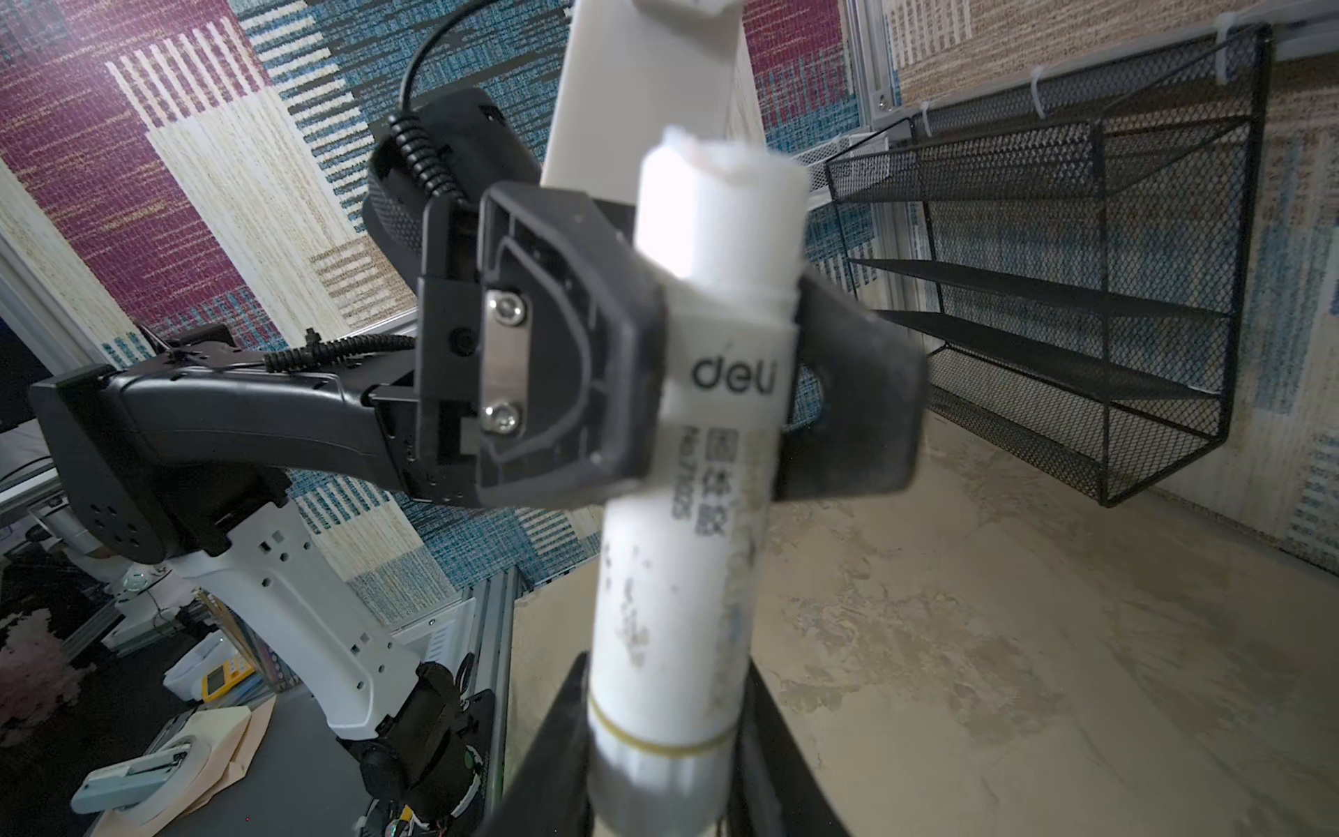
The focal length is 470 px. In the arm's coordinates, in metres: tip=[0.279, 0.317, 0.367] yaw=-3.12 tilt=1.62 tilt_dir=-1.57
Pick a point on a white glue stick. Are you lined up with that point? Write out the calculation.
White glue stick: at (722, 196)
Spot straight below the gripper: (656, 681)
Offset right in the picture ~ 0.033 m
Offset up in the picture ~ -0.007 m (measured in the arm's xy plane; from this camera angle, the point appears above the landing spot)
Picture right, in the arm's axes = (cos(yaw), sin(yaw)) = (cos(-3.12), sin(-3.12)) = (-1.000, -0.022)
Picture up, in the arm's axes = (-sin(yaw), cos(yaw)) = (0.022, -1.000)
Move = offset right * picture right + offset up * picture up = 0.033 * (-1.000, -0.022) + (-0.007) * (0.022, -1.000) = (-0.033, 0.006) m
New position = tip + move = (0.279, 0.317) + (-0.033, 0.006) = (0.246, 0.323) m
Length of the move = sqrt((-0.033)**2 + 0.006**2) = 0.034 m
Lined up (within 0.02 m)? 0.034 >= 0.02, so no
